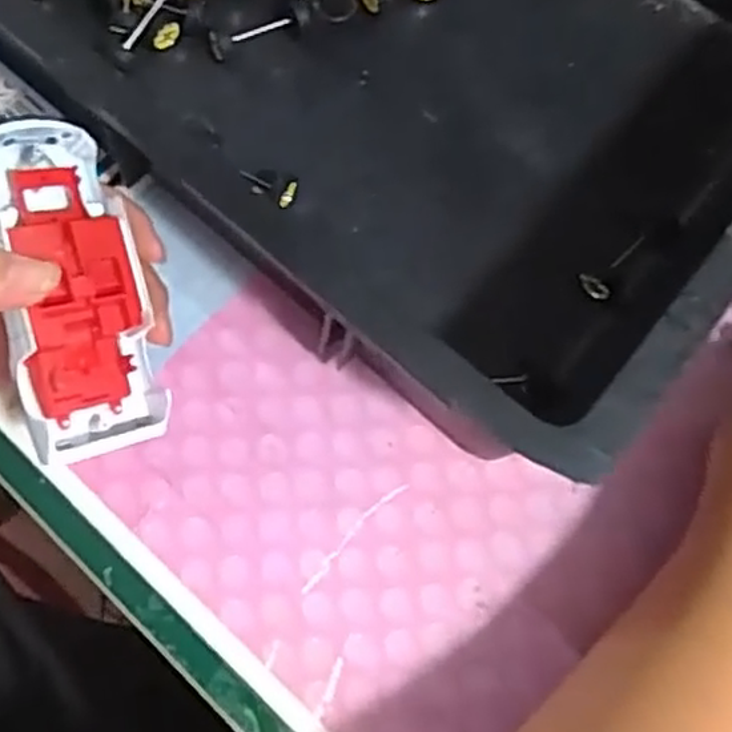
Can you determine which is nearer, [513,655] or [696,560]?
[696,560]

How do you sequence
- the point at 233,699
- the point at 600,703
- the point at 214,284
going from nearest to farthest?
1. the point at 600,703
2. the point at 233,699
3. the point at 214,284

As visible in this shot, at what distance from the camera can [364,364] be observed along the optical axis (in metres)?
0.393

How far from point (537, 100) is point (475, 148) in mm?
44

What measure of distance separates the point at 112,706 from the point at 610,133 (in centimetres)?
39.1

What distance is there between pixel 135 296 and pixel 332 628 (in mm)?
155

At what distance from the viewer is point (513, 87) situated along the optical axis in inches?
17.17

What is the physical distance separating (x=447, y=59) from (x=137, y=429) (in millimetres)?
250

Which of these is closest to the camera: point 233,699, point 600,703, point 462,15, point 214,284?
point 600,703

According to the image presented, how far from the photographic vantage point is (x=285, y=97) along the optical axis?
41.6 centimetres

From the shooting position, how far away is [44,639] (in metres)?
0.464

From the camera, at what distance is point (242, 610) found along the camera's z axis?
359mm

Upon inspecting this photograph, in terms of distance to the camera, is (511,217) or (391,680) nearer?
(391,680)

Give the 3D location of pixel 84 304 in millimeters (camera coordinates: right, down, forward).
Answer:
(-108, -24, 315)

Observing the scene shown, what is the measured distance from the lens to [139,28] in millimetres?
397

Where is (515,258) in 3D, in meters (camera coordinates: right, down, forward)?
(0.069, -0.053, 0.413)

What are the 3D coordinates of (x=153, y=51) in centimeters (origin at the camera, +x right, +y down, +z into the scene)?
(-10.8, -16.1, 41.0)

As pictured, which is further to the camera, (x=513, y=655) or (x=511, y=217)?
(x=511, y=217)

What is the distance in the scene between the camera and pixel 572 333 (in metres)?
0.405

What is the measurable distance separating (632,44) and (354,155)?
0.167 meters

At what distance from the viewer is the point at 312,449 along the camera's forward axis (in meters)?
0.379

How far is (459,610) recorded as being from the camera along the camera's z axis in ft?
1.215

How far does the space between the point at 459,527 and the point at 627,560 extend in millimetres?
70
